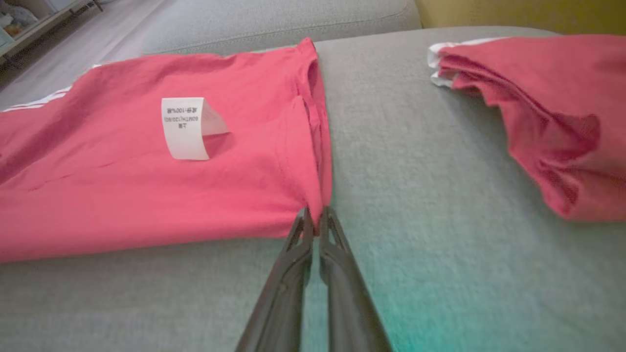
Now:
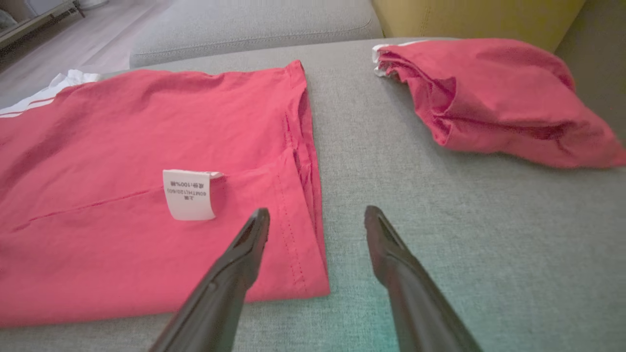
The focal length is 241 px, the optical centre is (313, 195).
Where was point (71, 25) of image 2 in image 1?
[90, 19]
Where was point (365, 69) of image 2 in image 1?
[417, 75]
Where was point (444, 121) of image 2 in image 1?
[563, 177]
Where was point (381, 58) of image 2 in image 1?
[444, 63]
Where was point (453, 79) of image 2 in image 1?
[592, 118]
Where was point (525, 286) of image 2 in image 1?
out of view
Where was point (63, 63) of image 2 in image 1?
[83, 59]
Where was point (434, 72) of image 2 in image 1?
[546, 98]
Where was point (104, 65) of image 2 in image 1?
[122, 60]
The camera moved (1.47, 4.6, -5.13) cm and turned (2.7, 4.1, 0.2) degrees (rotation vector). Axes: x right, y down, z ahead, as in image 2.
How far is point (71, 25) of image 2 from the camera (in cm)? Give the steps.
In image 1: (90, 19)
Lens distortion: too large to triangulate
Depth by eye ≈ 195.9 cm
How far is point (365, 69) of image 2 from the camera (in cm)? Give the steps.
In image 1: (417, 75)
Lens distortion: small
Corrected for the turn = (417, 75) rotated by (-2.7, -4.1, -0.2) degrees = (395, 92)
Parallax in x = 395 - 365 = 30 px
Pixels from centre = 395 - 313 = 82 px
Depth = (focal length · move right - pixels from centre · move ahead) / parallax = (241 · 1.47 - 82 · (-5.13)) / 30 = (354.27 - (-420.66)) / 30 = 774.93 / 30 = 25.8 cm
